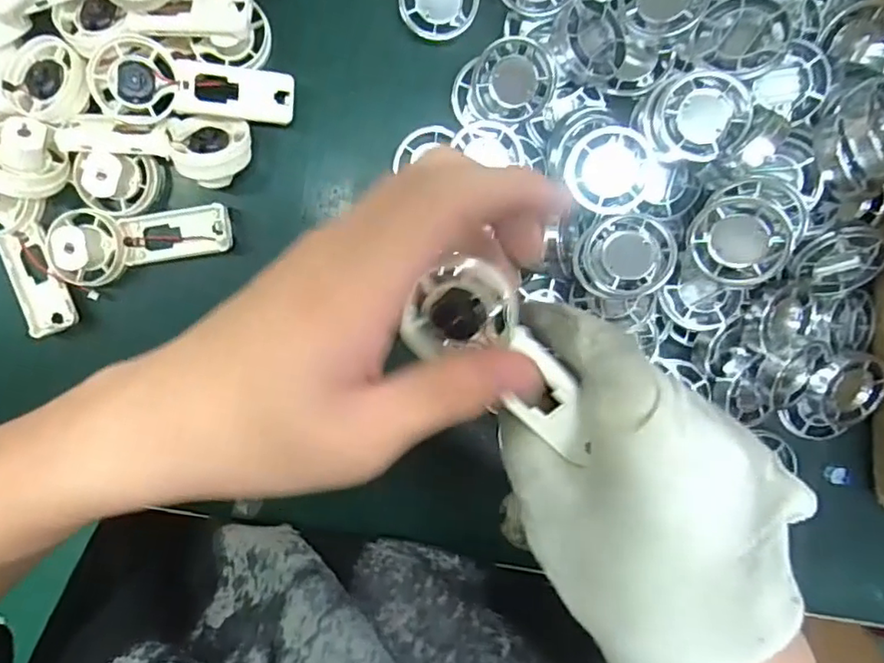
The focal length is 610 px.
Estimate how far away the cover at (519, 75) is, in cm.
28.9
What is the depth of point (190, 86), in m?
0.284
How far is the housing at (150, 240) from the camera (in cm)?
31.1
